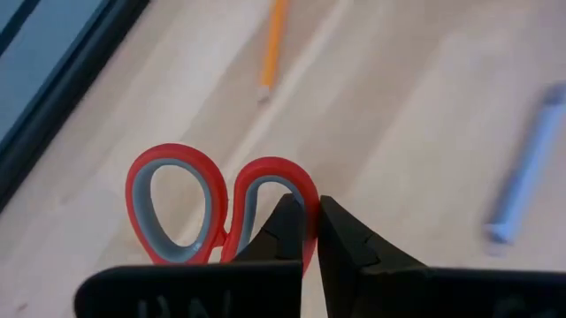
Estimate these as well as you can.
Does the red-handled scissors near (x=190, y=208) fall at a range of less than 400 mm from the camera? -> Yes
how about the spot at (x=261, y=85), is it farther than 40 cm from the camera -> No
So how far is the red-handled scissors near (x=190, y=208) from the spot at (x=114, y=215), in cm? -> About 6.8 cm, straight-line.
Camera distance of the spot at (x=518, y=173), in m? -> Close to 0.214 m.
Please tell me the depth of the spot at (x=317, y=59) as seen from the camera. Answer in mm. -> Maybe 245 mm.
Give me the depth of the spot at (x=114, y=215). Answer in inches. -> Roughly 9.5 in.
